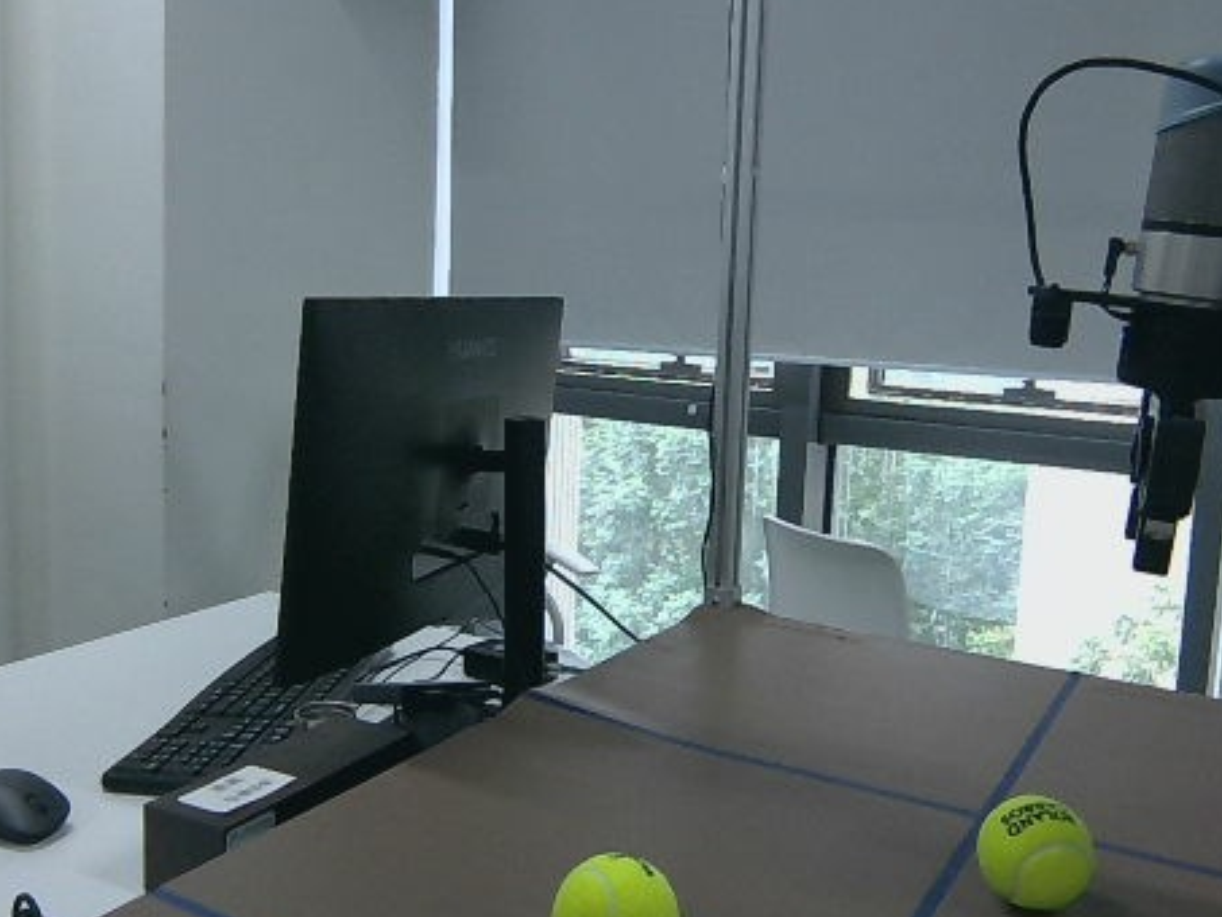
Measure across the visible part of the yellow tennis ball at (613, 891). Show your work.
Actual size ≈ 6.3 cm
Edge pixels: (553, 898), (671, 885)
Apparent size = √((671 - 553)² + (898 - 885)²) = 119 px
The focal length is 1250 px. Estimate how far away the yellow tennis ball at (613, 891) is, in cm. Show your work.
Distance from the camera = focal length × actual size / apparent size = 1250 × 6.3 / 119 = 66.2 cm
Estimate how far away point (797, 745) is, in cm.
101.2
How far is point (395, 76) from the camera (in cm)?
275.5
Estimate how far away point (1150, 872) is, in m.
0.827
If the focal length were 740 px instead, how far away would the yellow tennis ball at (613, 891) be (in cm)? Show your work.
Distance from the camera = focal length × actual size / apparent size = 740 × 6.3 / 119 = 39.2 cm
